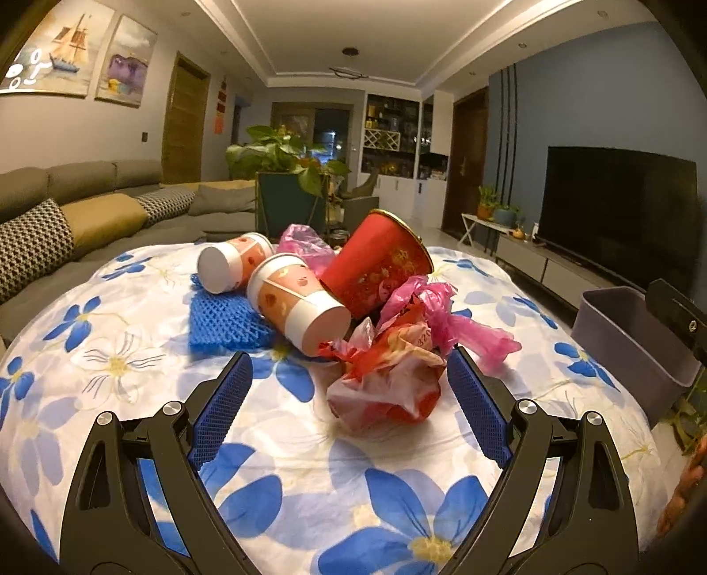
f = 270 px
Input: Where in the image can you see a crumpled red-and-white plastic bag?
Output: (389, 381)
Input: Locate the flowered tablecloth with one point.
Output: (133, 354)
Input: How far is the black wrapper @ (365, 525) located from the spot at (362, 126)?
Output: not visible
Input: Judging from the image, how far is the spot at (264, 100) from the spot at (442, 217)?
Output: 399cm
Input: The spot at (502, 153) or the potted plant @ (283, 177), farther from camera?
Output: the spot at (502, 153)
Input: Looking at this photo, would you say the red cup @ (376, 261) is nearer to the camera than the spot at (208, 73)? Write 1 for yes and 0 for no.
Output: 1
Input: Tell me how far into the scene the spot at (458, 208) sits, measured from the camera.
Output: 384cm
